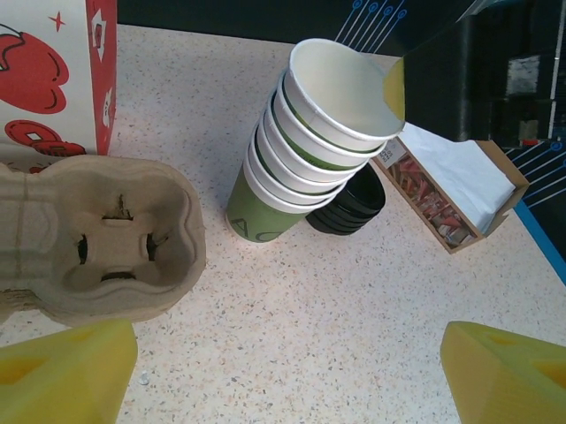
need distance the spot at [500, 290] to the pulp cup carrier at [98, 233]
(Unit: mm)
521 millimeters.
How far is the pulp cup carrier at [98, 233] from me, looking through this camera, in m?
0.247 meters.
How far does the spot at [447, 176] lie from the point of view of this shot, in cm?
52.3 centimeters.
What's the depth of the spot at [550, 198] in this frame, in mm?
623 millimeters.
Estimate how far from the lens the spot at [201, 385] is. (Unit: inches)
11.1 inches.
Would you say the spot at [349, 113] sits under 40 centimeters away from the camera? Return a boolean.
True
